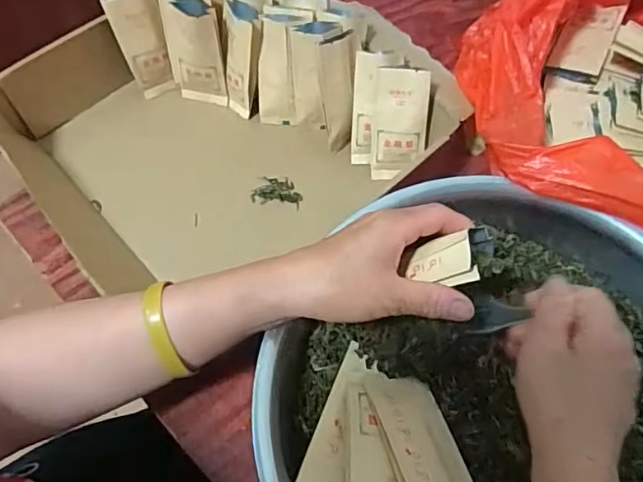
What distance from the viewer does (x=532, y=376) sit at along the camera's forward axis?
1.024 feet

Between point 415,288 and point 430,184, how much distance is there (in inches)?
4.50

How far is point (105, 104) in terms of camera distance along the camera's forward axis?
1.930ft

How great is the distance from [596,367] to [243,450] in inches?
10.64

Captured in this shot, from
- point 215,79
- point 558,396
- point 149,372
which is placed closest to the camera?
point 558,396

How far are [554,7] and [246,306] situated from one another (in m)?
0.36

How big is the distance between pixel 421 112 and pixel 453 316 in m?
0.23

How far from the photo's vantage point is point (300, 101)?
0.55 m

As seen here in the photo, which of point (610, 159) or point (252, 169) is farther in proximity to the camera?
point (252, 169)

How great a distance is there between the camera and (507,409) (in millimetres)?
379

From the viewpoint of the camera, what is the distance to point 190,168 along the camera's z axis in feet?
1.82

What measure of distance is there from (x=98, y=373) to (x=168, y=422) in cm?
11.3

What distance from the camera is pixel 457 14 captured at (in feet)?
2.14

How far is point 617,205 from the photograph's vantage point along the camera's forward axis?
39.2 centimetres

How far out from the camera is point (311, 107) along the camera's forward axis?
0.55 m

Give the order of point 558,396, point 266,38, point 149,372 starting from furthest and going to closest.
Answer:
1. point 266,38
2. point 149,372
3. point 558,396

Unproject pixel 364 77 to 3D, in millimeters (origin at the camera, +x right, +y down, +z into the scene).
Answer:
(41, -153, 506)

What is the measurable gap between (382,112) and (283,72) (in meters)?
0.10

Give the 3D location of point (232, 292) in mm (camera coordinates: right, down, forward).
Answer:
(-56, 33, 345)

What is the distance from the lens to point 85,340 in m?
0.35

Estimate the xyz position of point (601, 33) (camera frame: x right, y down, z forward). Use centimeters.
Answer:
(28.2, -20.9, 53.8)

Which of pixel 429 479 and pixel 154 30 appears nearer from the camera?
pixel 429 479

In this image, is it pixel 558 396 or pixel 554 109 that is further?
pixel 554 109
